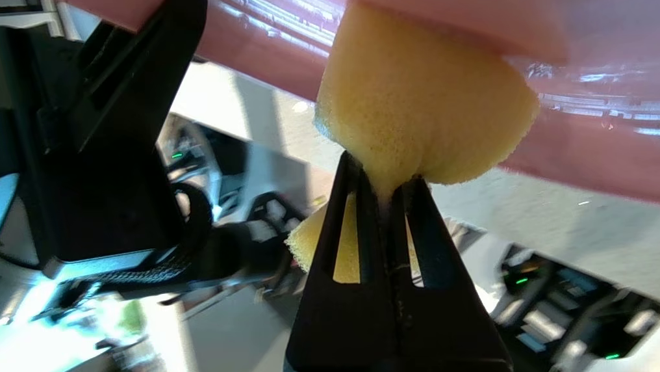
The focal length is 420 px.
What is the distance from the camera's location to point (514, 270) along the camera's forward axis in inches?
46.12

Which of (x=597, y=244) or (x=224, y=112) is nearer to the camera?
(x=597, y=244)

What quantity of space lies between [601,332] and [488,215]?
100.4cm

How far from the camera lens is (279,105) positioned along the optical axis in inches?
21.97

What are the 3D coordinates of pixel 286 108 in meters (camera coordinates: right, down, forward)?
(-0.058, -0.101, 0.544)

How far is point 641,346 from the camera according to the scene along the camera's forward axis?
3.224 ft

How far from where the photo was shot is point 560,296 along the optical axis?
3.336 ft

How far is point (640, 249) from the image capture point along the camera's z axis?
26.5cm

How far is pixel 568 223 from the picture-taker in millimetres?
297

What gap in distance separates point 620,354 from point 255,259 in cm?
98.6

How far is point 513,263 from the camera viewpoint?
117.0 cm

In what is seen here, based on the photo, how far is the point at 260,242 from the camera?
613 mm

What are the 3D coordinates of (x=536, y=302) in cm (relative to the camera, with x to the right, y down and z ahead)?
(51.1, 28.7, 103.4)

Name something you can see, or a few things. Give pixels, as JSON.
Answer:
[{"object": "plate", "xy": [599, 4]}, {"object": "sponge", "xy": [416, 116]}]

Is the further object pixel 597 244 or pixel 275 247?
pixel 275 247

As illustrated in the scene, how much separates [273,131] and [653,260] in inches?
17.96

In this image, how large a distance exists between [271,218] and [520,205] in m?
0.423
